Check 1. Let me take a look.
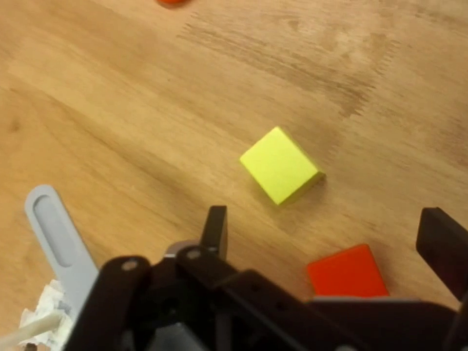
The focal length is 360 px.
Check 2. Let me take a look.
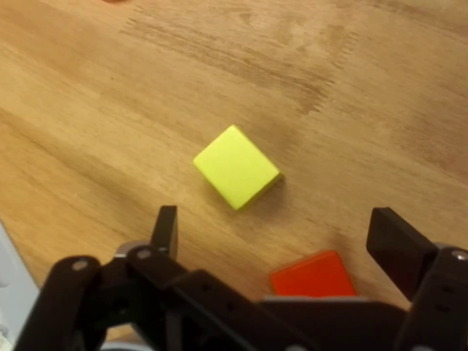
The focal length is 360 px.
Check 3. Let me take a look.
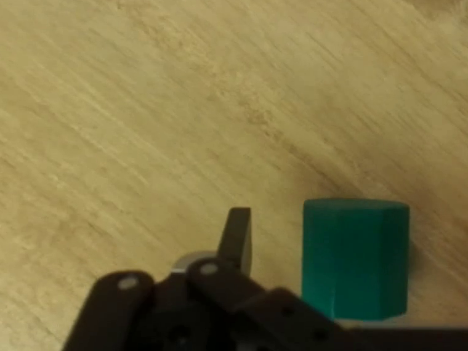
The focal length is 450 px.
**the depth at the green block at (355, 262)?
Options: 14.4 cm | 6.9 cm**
14.4 cm

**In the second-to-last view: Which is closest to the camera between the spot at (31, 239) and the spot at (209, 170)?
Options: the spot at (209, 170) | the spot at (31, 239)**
the spot at (209, 170)

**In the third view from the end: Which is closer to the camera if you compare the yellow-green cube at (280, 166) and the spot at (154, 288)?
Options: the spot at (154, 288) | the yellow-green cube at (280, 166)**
the spot at (154, 288)

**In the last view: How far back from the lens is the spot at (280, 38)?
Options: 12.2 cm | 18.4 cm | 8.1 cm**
18.4 cm

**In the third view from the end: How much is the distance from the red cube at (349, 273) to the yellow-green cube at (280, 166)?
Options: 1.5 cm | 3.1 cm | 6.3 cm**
6.3 cm

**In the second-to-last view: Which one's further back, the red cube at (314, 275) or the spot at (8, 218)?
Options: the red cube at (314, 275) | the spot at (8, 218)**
the spot at (8, 218)

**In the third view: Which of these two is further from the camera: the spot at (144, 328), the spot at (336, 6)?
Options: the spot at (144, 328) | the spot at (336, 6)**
the spot at (336, 6)

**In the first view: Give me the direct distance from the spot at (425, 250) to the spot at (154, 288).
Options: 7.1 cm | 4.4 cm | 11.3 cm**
11.3 cm

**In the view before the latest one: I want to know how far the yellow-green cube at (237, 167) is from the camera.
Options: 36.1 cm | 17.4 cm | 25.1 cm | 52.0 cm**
17.4 cm

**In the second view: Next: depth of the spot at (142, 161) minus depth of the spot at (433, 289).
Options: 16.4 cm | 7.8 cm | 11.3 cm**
11.3 cm

